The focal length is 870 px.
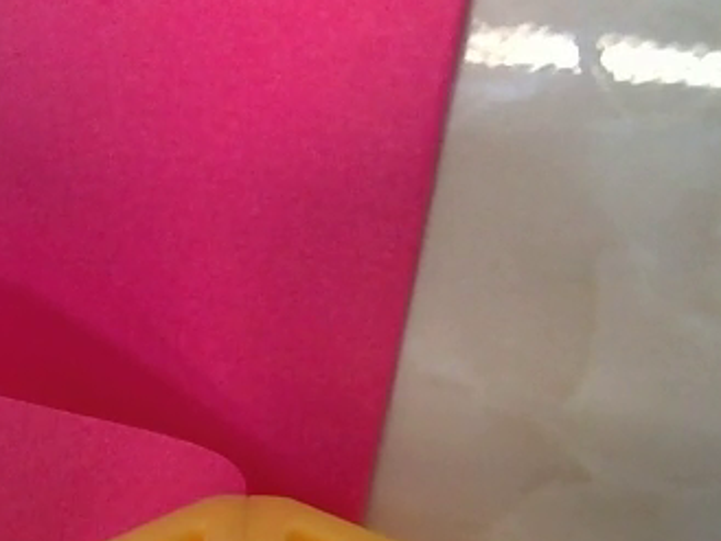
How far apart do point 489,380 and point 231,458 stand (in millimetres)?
33

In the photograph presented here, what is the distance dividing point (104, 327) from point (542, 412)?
54 mm

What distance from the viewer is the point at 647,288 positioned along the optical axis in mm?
74

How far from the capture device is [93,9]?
0.095 m

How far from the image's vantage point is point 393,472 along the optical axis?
0.091 m

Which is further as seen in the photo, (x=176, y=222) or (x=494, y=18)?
(x=176, y=222)

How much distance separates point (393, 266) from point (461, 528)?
0.027 metres

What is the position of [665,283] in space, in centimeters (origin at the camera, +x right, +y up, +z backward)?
(2.4, -0.1, -7.3)

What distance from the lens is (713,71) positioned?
0.068 metres

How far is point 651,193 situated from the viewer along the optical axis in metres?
0.072

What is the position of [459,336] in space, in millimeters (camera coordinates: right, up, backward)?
(9, -6, -83)

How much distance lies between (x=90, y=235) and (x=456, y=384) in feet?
0.158

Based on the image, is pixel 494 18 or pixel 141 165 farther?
pixel 141 165

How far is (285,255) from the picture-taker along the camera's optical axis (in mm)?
90

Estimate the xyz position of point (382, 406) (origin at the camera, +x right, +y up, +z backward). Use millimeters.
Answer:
(2, -14, -89)

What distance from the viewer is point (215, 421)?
0.099m

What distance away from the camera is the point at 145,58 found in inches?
3.65

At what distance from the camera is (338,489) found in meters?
0.094

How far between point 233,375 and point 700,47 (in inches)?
2.24
